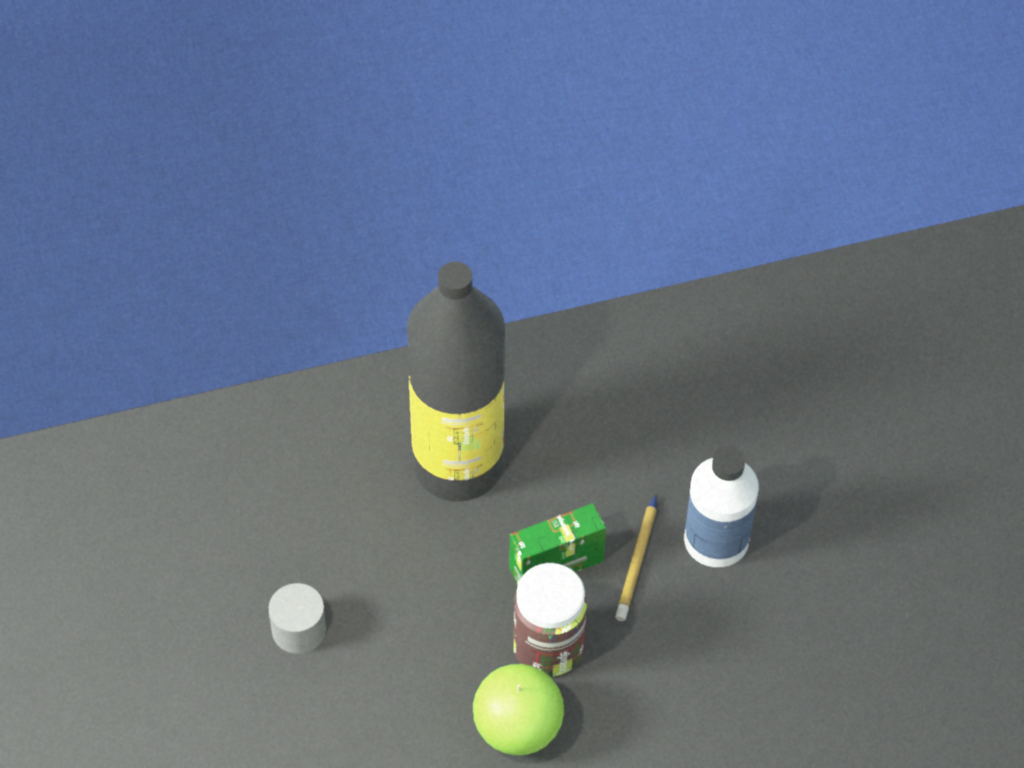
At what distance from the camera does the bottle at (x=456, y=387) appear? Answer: 224 cm
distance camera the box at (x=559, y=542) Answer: 230 cm
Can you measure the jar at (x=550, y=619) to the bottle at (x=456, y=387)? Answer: 22 cm
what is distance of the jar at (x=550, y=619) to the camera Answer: 221 cm
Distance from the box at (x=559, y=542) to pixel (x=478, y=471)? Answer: 12 cm
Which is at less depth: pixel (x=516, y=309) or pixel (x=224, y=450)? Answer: pixel (x=224, y=450)
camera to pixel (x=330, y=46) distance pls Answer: 367 cm
